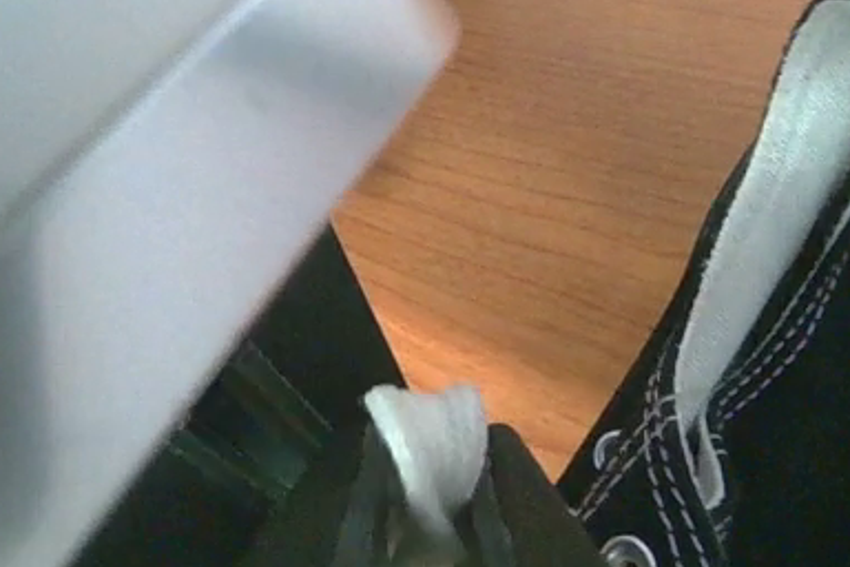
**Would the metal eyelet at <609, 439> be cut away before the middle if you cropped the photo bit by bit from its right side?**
Yes

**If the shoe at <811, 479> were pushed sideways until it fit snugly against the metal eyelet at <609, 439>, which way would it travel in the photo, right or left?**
Left

